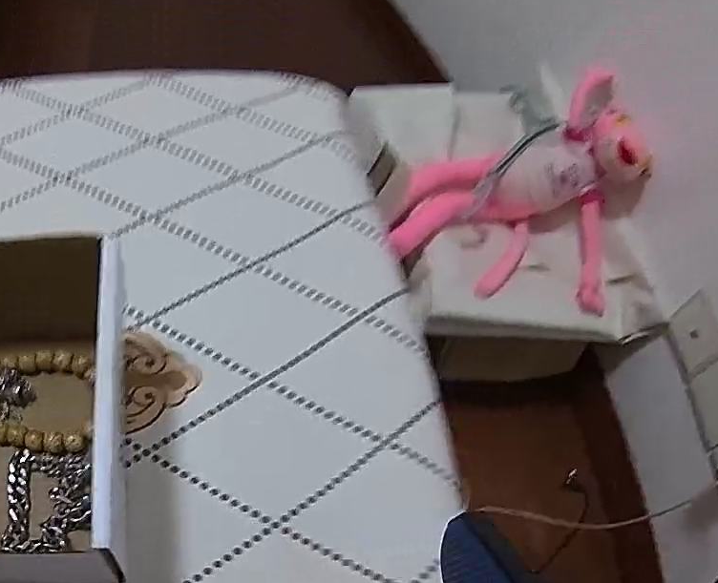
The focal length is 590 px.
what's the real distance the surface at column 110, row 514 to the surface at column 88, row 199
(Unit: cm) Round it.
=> roughly 21 cm
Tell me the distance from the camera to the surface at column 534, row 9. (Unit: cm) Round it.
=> roughly 87 cm
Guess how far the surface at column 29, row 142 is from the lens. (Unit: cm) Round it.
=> roughly 32 cm
